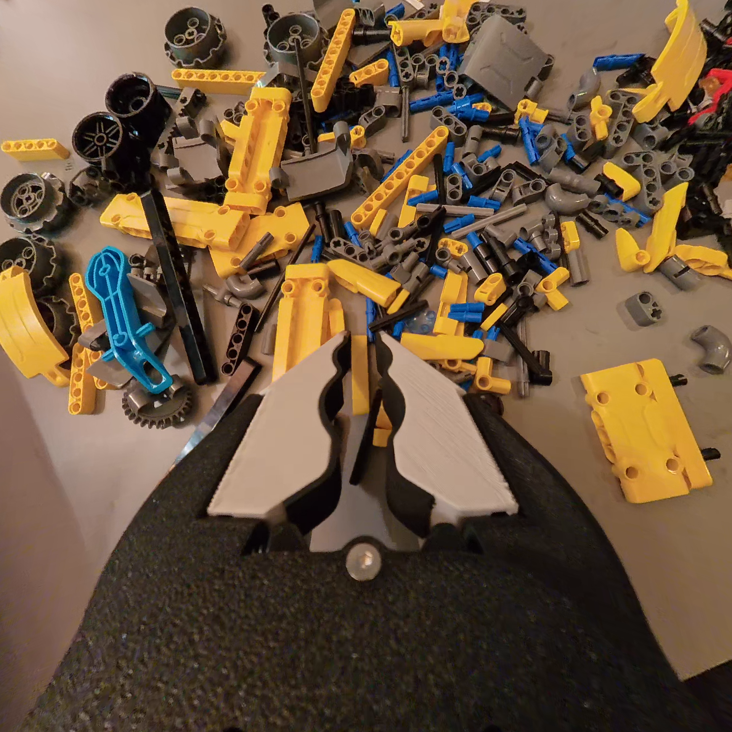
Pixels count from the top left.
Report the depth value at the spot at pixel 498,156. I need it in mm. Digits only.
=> 167
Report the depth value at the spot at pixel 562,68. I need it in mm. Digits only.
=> 170
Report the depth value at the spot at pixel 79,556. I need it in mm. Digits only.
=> 158
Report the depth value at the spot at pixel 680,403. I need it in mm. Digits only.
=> 138
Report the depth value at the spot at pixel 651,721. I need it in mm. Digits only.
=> 37
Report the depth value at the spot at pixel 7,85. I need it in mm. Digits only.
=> 215
